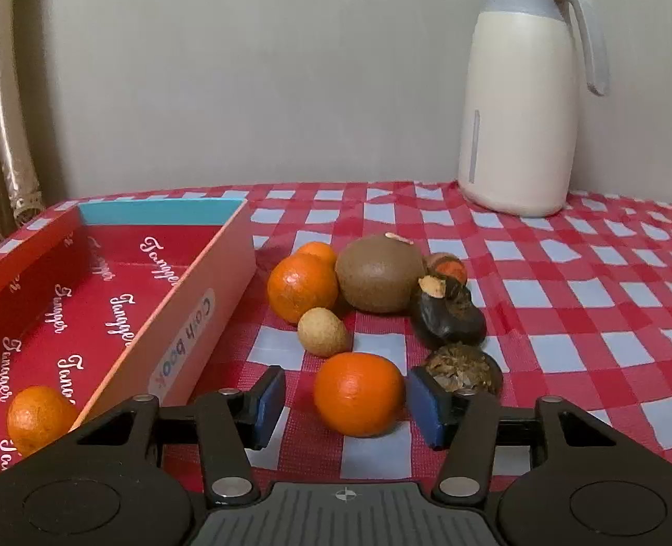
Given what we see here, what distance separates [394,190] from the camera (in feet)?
1.417

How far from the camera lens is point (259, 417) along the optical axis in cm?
10.2

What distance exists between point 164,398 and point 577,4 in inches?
16.36

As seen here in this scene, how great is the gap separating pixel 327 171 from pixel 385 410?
401 millimetres

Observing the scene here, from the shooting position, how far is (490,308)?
24.1cm

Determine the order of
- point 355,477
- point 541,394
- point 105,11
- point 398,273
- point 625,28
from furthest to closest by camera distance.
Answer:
point 105,11 > point 625,28 > point 398,273 > point 541,394 > point 355,477

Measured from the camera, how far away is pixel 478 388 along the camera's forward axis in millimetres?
155

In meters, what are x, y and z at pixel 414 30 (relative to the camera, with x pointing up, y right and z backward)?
(0.294, 0.093, -0.397)

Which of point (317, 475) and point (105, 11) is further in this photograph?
point (105, 11)

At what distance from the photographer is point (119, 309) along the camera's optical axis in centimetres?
24.5

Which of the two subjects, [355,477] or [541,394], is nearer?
[355,477]

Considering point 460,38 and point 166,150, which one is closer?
point 460,38

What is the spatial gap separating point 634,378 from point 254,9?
53.1 cm

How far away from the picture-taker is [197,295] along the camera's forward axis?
18.6cm

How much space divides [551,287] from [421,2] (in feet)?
1.191

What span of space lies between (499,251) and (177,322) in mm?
254

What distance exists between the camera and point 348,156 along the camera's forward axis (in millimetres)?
488

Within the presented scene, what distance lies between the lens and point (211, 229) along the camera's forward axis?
0.275 m

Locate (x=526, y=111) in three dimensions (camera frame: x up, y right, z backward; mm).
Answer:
(154, 179, -314)

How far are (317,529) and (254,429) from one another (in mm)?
51

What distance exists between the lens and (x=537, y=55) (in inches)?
11.11

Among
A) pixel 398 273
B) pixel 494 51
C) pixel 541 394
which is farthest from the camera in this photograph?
pixel 494 51

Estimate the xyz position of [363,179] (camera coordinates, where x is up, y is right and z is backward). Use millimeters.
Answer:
(123, 36, -503)
